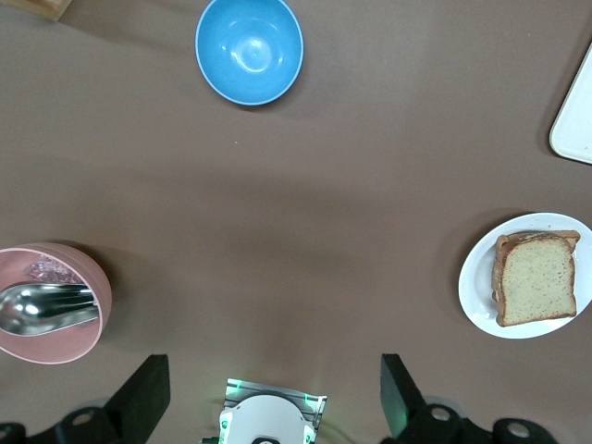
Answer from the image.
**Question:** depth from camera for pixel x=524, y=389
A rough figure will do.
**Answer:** 68cm

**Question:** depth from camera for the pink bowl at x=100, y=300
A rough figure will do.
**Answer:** 53cm

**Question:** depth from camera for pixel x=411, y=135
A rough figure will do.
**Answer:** 53cm

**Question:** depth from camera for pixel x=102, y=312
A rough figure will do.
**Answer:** 53cm

